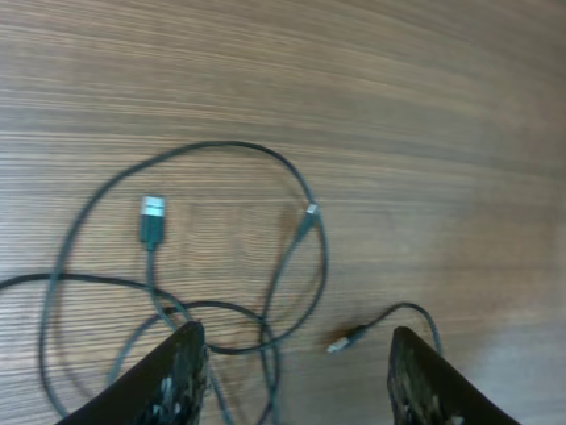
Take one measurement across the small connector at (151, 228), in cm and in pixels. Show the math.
Physical size ≈ 3.4 cm
Opposite edges: (150, 250), (154, 196)
Apparent size = √((154 - 150)² + (250 - 196)²) = 54 px
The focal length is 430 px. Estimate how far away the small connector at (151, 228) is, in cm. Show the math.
Distance = focal length · physical size / apparent size = 430 · 3.4 / 54 = 27.1 cm
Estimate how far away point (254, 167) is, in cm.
31.5
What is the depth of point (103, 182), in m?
0.268
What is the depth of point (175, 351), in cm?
7.6
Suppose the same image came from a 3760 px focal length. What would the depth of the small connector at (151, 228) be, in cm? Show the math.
Distance = focal length · physical size / apparent size = 3760 · 3.4 / 54 = 236.7 cm
